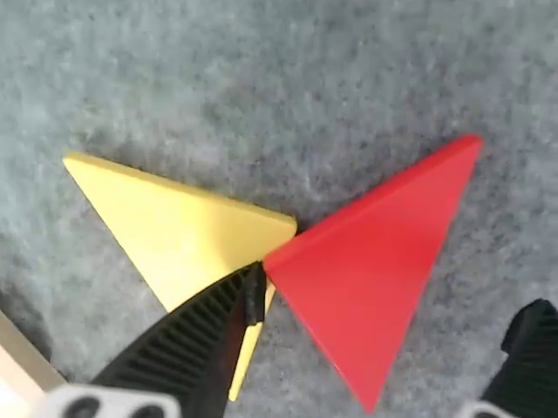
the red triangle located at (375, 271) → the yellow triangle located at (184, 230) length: 59 mm.
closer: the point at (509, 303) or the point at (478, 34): The point at (478, 34).
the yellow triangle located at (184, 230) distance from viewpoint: 119 mm.
